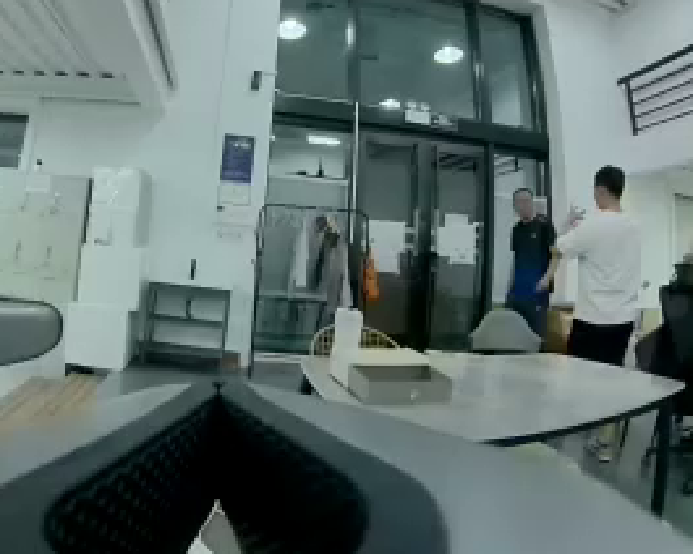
which of the spot at pixel (241, 9) and the spot at pixel (443, 210) does the camera see from farther away

The spot at pixel (443, 210).

which of the spot at pixel (210, 351) and the spot at pixel (555, 364) does the camera see from farther away

The spot at pixel (210, 351).

which of the spot at pixel (1, 210) and the spot at pixel (479, 299) does the camera see from farther away

The spot at pixel (479, 299).

